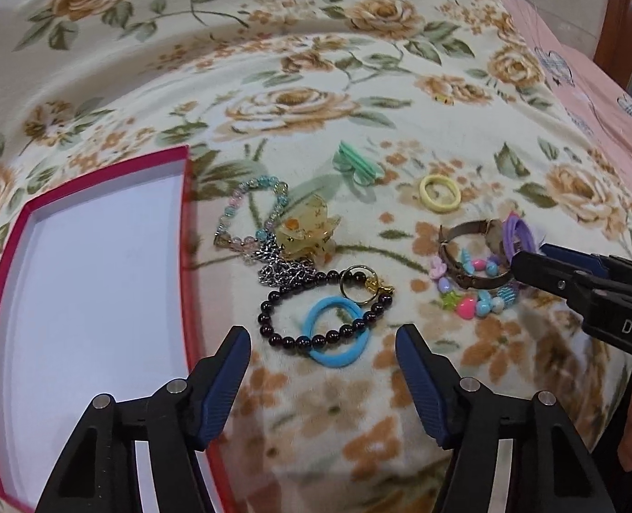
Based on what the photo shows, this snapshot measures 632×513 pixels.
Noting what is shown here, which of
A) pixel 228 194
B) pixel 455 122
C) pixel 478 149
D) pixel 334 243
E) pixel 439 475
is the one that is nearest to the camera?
pixel 439 475

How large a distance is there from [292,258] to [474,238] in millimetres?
133

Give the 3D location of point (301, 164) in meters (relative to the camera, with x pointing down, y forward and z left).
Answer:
(-0.079, 0.233, 0.012)

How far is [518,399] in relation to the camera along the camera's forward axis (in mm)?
64

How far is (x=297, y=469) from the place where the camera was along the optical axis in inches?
4.19

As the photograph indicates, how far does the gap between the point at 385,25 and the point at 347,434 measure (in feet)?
2.207

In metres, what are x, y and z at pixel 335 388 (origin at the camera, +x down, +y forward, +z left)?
(0.066, 0.130, -0.009)

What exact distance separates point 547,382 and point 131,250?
0.960 ft

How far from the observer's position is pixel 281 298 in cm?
16.4

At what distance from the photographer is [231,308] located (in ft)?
0.526

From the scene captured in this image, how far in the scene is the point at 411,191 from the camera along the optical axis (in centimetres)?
21.4

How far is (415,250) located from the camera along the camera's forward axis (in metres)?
0.182

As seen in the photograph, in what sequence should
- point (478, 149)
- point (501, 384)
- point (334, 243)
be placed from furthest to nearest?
point (478, 149), point (334, 243), point (501, 384)

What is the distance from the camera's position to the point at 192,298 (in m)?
0.160

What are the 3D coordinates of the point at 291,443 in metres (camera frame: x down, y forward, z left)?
(0.091, 0.115, 0.012)

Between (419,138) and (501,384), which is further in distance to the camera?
(419,138)

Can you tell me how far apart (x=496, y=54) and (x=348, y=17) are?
1.132ft

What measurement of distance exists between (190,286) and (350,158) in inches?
6.00

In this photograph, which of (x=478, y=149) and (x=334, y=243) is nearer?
(x=334, y=243)

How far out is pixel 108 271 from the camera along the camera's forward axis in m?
0.169

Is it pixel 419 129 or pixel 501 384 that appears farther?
pixel 419 129

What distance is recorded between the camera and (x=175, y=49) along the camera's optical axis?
32.8 cm

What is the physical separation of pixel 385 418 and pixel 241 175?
209 mm
